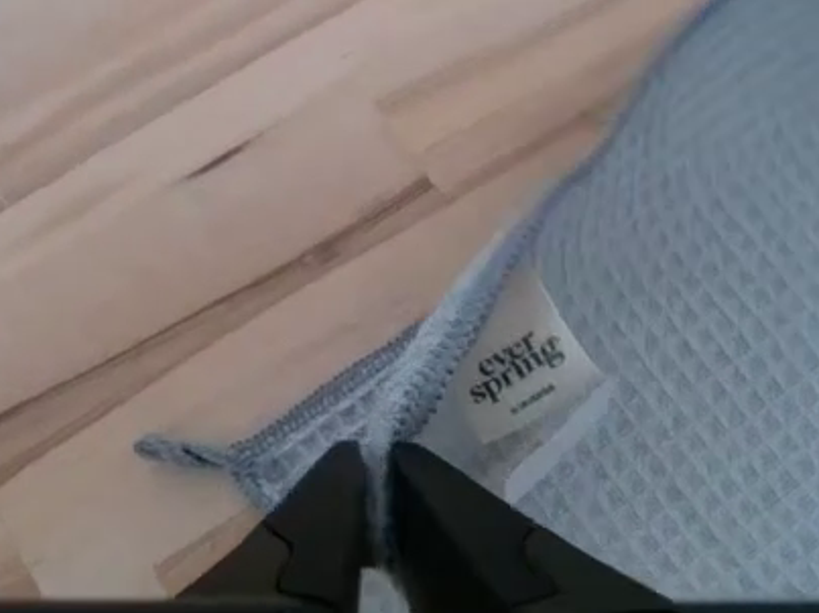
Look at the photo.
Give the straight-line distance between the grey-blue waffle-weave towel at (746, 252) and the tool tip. about 5.7 in
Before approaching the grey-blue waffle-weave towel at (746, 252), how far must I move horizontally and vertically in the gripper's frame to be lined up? right: 4.4 in, then up: 0.8 in
